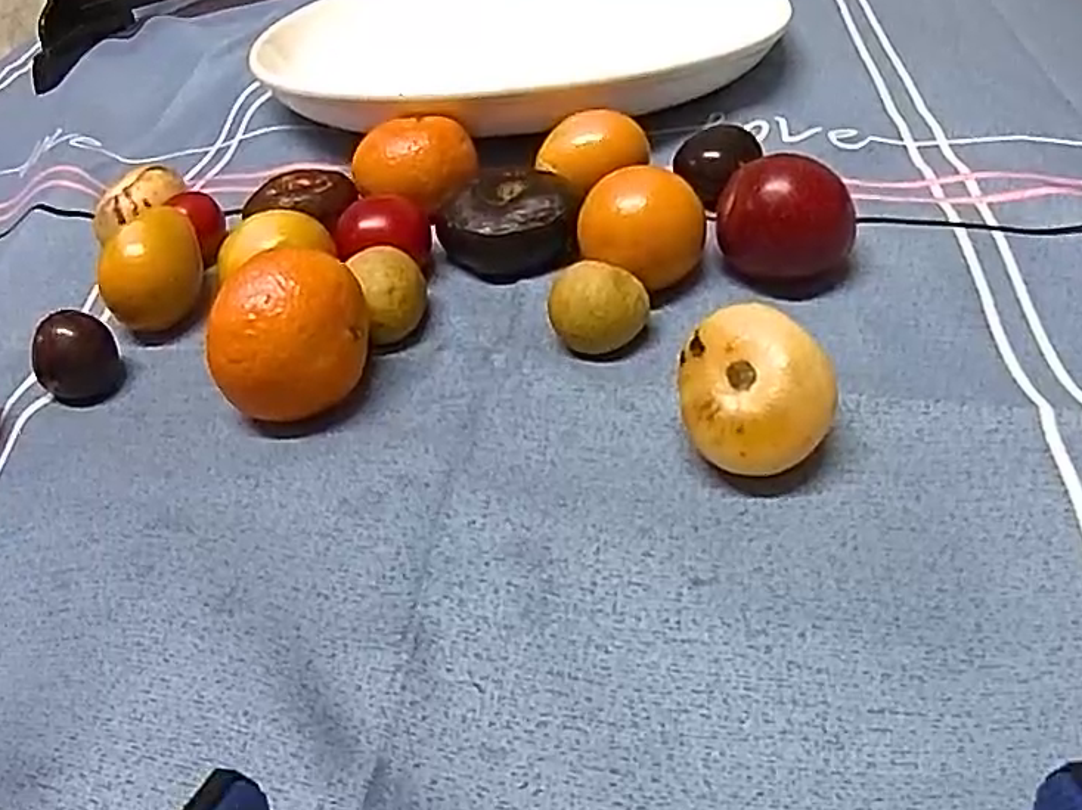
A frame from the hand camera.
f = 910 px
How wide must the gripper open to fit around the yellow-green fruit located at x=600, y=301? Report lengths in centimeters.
Best guess: 2.7 cm.
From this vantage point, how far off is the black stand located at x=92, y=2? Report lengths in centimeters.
That's 51.7 cm.
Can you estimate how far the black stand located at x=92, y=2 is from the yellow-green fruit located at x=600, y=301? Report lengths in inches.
My estimate is 24.1 in.
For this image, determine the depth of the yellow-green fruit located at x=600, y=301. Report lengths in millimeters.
233 mm.
